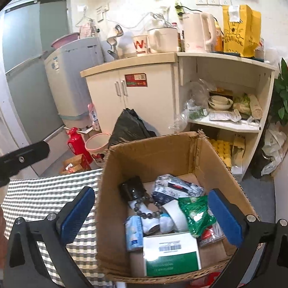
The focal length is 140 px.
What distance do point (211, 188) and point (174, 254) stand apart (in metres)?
0.171

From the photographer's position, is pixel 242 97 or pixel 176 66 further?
pixel 242 97

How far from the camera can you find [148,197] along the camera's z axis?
334 mm

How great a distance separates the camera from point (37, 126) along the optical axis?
1.108 metres

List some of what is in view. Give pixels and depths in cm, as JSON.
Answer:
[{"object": "cardboard box", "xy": [149, 152], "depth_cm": 32.9}]

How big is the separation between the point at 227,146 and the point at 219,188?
0.781 meters

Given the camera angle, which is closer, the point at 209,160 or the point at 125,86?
the point at 209,160

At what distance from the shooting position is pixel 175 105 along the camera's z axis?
68.9 cm

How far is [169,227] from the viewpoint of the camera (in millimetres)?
233

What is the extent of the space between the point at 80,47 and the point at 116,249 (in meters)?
1.275

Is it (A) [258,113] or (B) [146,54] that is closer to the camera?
(A) [258,113]

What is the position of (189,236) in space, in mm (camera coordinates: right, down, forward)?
(75, 156, 183)

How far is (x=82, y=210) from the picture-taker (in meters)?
0.085

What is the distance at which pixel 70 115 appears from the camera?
1.107 m

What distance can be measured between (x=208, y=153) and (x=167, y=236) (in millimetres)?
189

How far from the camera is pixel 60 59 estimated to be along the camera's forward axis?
30.03 inches

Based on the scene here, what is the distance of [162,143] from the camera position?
317 millimetres

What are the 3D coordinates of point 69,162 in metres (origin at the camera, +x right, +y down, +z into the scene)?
(-0.550, 0.134, 0.899)
